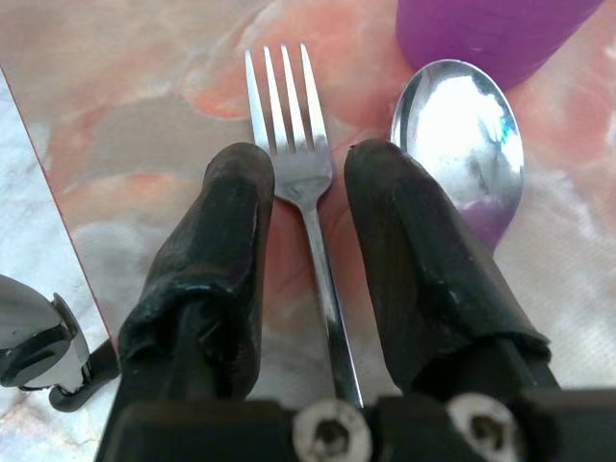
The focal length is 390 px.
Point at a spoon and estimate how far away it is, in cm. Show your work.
Position in the image: (461, 135)
Edges: (412, 78), (521, 197)
Size in the image = √((521 − 412)² + (197 − 78)²) = 161 px
True size ≈ 4.4 cm
Distance = focal length × true size ÷ size in the image = 390 × 4.4 ÷ 161 = 10.7 cm
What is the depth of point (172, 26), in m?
0.165
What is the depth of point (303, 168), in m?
0.120
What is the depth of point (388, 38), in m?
0.150
